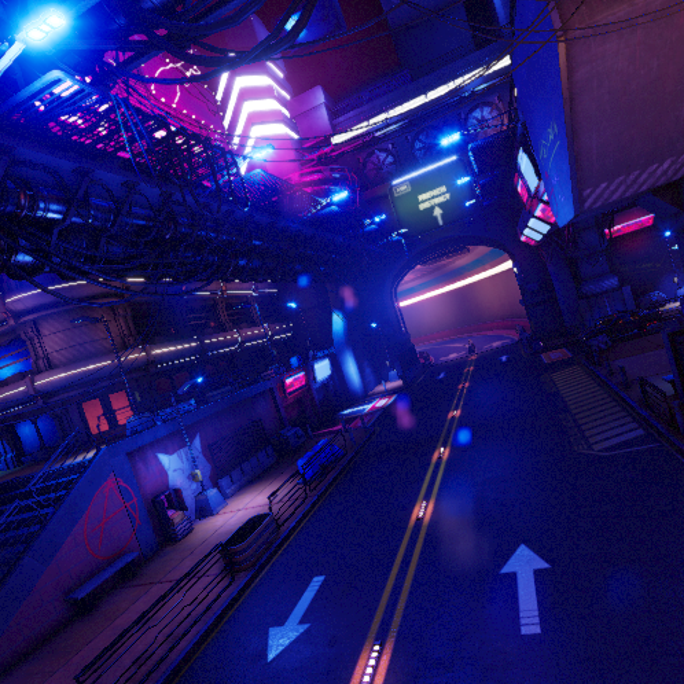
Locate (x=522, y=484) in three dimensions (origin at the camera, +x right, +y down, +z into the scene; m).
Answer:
(5.79, 4.54, 13.57)

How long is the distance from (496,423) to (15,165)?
19.4 metres

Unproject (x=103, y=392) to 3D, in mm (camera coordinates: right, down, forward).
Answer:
(-13940, 2986, 26973)

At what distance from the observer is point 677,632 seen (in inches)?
266

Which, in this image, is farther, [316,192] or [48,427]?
[316,192]

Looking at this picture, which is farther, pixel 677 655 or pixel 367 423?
pixel 367 423

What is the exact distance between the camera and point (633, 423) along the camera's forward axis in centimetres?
1519

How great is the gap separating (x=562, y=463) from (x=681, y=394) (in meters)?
5.32

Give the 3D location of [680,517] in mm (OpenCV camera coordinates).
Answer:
(7727, 3995, 9432)

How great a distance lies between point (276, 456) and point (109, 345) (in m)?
11.9

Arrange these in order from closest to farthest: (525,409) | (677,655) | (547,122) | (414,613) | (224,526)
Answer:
1. (677,655)
2. (414,613)
3. (547,122)
4. (224,526)
5. (525,409)

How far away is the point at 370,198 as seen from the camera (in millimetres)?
43218

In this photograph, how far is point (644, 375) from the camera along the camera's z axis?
19.5 m

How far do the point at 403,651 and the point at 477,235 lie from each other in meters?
39.1

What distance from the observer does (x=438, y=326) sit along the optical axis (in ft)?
252

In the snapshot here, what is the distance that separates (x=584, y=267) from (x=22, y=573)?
39809 millimetres

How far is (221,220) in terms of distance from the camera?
62.5ft

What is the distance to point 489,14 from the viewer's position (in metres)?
49.6

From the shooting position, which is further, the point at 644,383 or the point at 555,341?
the point at 555,341

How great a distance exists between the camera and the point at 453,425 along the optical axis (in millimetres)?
22485

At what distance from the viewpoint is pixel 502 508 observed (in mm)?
12512

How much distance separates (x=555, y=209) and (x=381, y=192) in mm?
29325

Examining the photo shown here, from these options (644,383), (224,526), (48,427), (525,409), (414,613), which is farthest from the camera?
(48,427)
